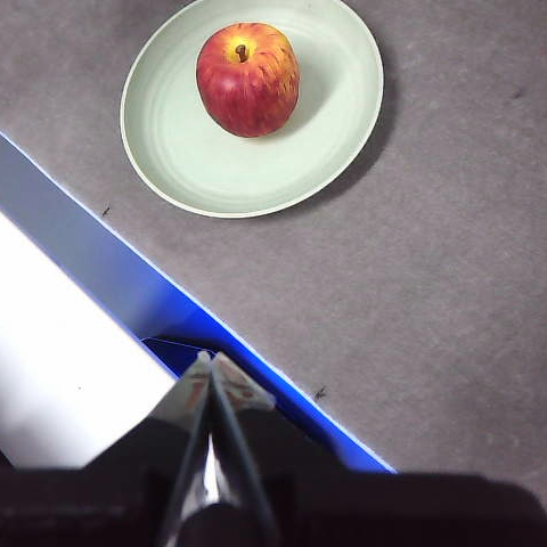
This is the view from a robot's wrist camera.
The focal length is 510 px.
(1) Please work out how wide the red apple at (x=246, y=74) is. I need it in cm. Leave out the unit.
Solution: 7.0
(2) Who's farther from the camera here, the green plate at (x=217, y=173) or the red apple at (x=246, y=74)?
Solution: green plate
